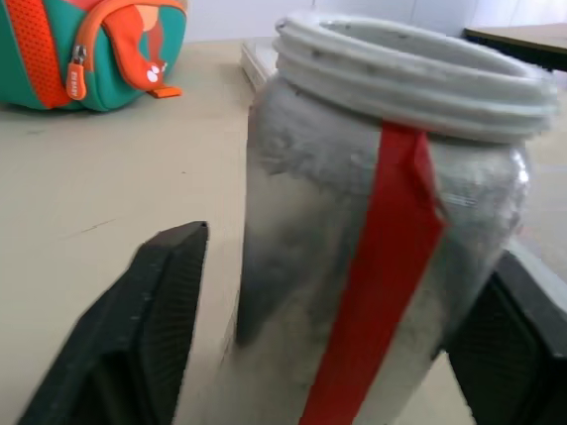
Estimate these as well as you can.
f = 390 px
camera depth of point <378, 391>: 7.3 cm
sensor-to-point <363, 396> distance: 7.2 cm
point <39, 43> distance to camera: 26.4 cm
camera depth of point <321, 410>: 7.3 cm
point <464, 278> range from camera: 6.3 cm
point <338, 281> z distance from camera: 6.2 cm
